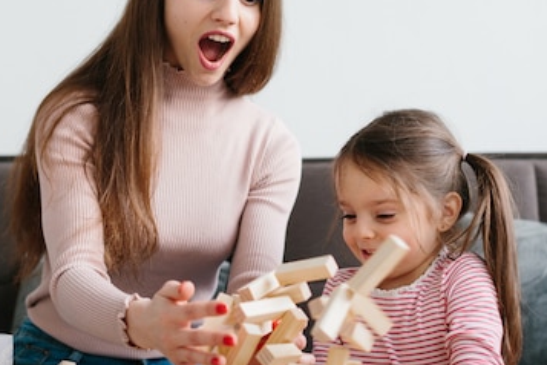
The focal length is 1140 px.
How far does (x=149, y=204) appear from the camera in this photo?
1930mm

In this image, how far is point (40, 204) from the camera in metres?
2.03

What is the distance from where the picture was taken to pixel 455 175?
1849 mm

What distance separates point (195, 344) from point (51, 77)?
1.90m

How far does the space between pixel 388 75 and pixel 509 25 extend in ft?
1.19

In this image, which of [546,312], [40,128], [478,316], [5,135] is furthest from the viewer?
[5,135]

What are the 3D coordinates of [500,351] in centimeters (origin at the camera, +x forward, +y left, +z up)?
(167, -33, -25)

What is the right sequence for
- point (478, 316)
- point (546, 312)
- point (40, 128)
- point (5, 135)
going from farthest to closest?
point (5, 135)
point (546, 312)
point (40, 128)
point (478, 316)

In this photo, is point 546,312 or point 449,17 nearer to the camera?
point 546,312

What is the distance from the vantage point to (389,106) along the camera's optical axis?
3127 mm

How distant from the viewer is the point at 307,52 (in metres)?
3.14

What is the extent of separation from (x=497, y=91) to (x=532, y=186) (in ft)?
1.33

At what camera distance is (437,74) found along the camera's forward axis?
3.13 m

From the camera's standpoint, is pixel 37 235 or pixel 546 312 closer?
pixel 37 235

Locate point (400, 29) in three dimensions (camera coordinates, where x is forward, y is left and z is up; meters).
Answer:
(3.14, -0.35, 0.42)

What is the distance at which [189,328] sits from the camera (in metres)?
1.37

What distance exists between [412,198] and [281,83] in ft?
4.67

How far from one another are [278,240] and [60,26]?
135 centimetres

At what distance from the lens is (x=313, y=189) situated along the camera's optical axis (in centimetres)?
274

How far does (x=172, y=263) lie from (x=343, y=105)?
1.23 meters

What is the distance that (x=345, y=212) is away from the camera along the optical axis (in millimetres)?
1787

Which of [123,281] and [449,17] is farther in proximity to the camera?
[449,17]

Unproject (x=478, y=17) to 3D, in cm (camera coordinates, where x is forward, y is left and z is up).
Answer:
(314, -56, 45)
